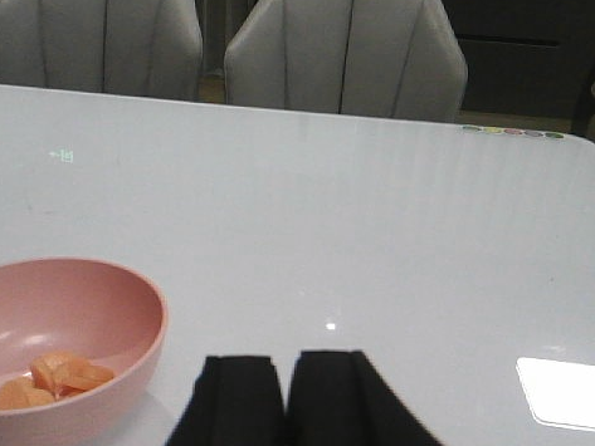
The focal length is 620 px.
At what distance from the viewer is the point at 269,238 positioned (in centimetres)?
54.3

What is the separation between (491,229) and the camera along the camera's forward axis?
595 millimetres

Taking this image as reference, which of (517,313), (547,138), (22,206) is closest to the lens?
(517,313)

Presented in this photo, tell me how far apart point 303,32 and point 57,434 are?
1.101 meters

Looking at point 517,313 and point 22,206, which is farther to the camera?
point 22,206

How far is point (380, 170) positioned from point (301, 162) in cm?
9.2

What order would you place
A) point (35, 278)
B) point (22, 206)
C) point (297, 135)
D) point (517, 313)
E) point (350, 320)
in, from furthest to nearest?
point (297, 135)
point (22, 206)
point (517, 313)
point (350, 320)
point (35, 278)

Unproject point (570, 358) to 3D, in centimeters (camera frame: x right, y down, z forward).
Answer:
(18.2, 9.1, 42.4)

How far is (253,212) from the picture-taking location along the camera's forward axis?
23.13 inches

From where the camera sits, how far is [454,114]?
117.0 cm

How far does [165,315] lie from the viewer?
32.3cm

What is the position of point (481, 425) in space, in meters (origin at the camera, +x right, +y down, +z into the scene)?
(0.105, 0.116, 0.360)

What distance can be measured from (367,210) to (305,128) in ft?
0.849

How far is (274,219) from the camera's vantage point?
0.577 metres

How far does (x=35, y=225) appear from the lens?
529 millimetres

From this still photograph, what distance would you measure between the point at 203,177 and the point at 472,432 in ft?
1.301

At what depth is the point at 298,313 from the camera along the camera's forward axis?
0.443m

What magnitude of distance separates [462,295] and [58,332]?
11.59 inches

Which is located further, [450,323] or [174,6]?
[174,6]

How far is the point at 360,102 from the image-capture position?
1282mm

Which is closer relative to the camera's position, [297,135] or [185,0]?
[297,135]

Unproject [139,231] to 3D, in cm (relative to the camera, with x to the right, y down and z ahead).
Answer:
(-13.8, 0.8, 53.5)

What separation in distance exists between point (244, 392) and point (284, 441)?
0.011 meters
